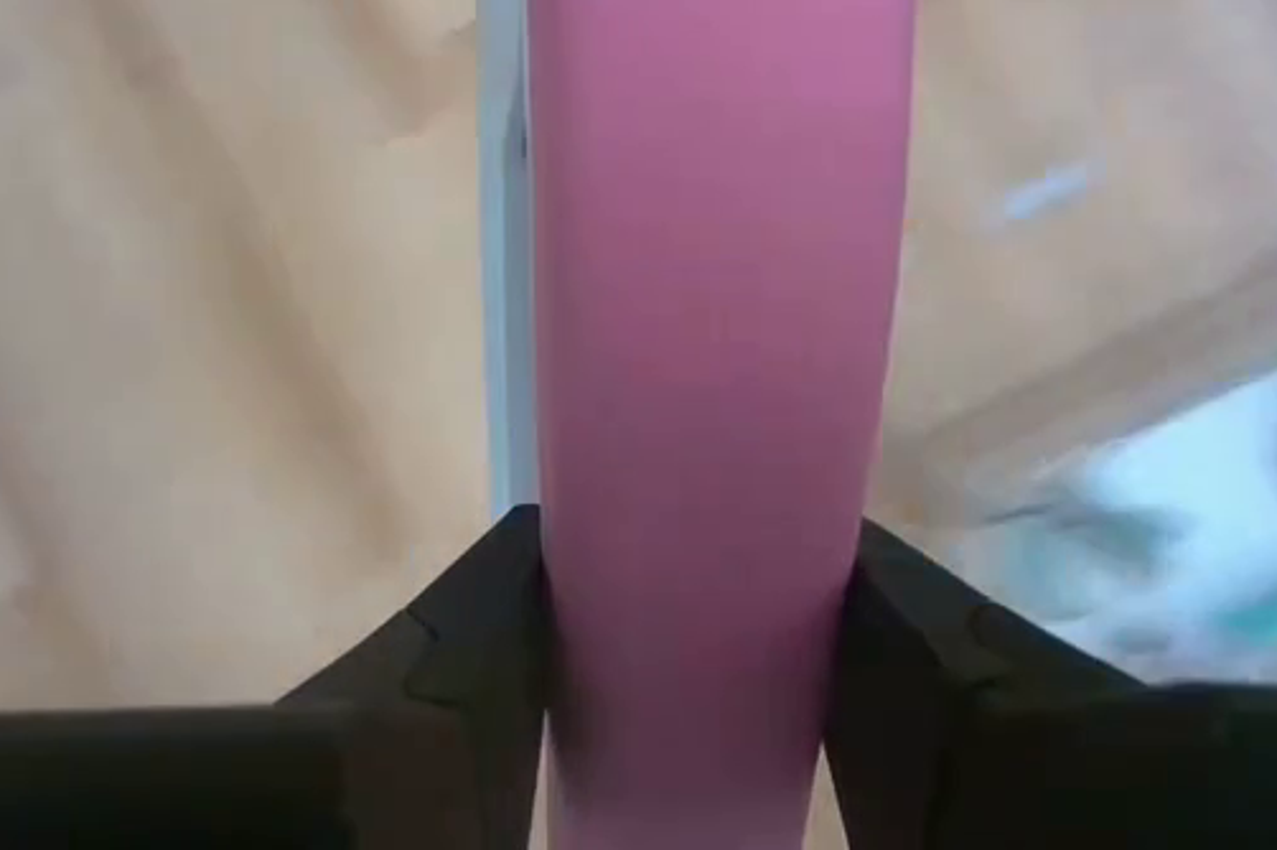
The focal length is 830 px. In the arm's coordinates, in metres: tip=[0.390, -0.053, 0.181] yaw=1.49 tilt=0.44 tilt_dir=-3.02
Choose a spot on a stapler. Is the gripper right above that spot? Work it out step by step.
Stapler: pixel (713, 316)
Where the gripper would land: (671, 538)
Gap right in the picture ≈ 0.003 m
Gap up in the picture ≈ 0.023 m
Picture right, in the arm's axes = (cos(yaw), sin(yaw)) = (cos(1.49), sin(1.49)) = (0.081, 0.997)
Picture up, in the arm's axes = (-sin(yaw), cos(yaw)) = (-0.997, 0.081)
Move = gap right * picture right + gap up * picture up = 0.003 * (0.081, 0.997) + 0.023 * (-0.997, 0.081) = (-0.023, 0.005) m
Target = tip + move = (0.390, -0.053) + (-0.023, 0.005) = (0.367, -0.048) m
Length of the move = sqrt((-0.023)^2 + 0.005^2) = 0.024 m
Lined up (within 0.02 m)? 0.024 >= 0.02, so no
